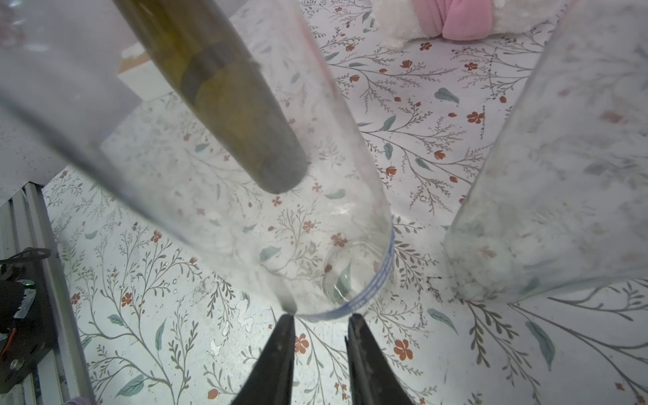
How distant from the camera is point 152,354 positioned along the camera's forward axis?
0.243 meters

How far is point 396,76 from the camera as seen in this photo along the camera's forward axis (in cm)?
32.1

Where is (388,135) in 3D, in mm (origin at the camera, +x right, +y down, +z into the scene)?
(80, -77, 281)

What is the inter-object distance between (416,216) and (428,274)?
0.173 feet

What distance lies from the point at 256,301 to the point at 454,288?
7.40 inches

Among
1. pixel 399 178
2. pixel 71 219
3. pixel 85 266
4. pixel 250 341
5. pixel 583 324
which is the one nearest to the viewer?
pixel 583 324

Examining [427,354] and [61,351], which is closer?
[427,354]

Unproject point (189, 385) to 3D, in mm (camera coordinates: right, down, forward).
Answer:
(-130, 164, 220)

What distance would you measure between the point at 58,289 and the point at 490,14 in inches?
25.35

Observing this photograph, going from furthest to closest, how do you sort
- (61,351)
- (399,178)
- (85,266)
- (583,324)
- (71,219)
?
(71,219) → (85,266) → (61,351) → (399,178) → (583,324)

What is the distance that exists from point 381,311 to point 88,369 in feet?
1.090

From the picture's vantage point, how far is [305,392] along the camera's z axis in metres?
0.193

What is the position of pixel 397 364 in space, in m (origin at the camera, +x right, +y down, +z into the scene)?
(0.058, 0.120, 0.184)

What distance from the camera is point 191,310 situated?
253mm

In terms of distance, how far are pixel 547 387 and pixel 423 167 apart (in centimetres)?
18.3

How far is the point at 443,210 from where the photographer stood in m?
0.225

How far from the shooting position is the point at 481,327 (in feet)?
0.590

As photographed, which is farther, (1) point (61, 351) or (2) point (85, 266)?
(2) point (85, 266)

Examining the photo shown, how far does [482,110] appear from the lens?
260mm

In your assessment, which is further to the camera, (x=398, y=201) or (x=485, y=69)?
(x=485, y=69)

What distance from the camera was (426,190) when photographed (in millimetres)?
238

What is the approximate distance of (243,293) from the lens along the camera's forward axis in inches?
9.67

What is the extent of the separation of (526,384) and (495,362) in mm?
19
